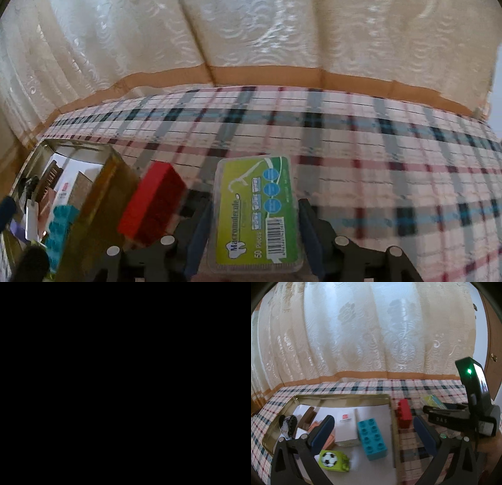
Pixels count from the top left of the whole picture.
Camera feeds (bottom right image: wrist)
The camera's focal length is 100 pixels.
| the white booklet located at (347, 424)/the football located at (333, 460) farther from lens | white booklet |
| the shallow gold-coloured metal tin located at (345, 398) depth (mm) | 223 |
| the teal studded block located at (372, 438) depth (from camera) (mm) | 128 |
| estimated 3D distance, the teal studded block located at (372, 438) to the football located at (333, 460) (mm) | 69 |
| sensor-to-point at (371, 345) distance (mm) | 291 |
